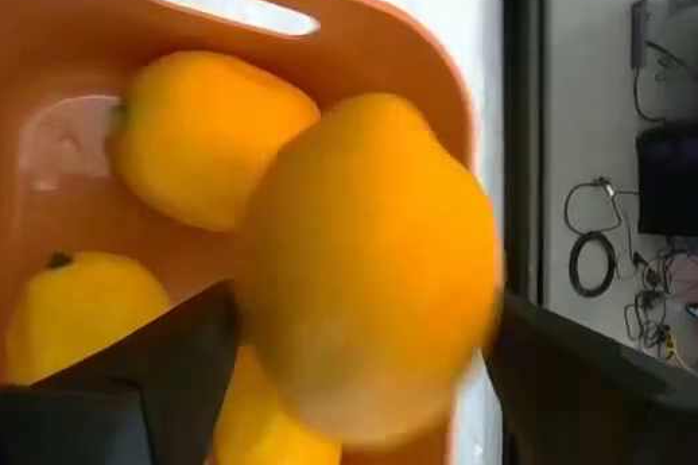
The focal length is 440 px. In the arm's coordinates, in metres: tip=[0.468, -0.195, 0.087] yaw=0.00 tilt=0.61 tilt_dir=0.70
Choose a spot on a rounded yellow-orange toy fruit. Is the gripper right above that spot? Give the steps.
Rounded yellow-orange toy fruit: pixel (368, 270)
Going straight down, the gripper lands at: (366, 300)
Offset right in the picture ≈ -0.018 m
Offset up in the picture ≈ 0.010 m
Picture right, in the arm's axes = (cos(yaw), sin(yaw)) = (cos(0.00), sin(0.00)) = (1.000, 0.000)
Picture up, in the arm's axes = (-sin(yaw), cos(yaw)) = (0.000, 1.000)
Move = offset right × picture right + offset up × picture up = -0.018 × (1.000, 0.000) + 0.010 × (0.000, 1.000) = (-0.018, 0.010) m
New position = tip + move = (0.468, -0.195) + (-0.018, 0.010) = (0.450, -0.185) m
Distance to move = √((-0.018)² + 0.010²) = 0.021 m
Lined up (within 0.02 m)? 0.021 ≥ 0.02, so no
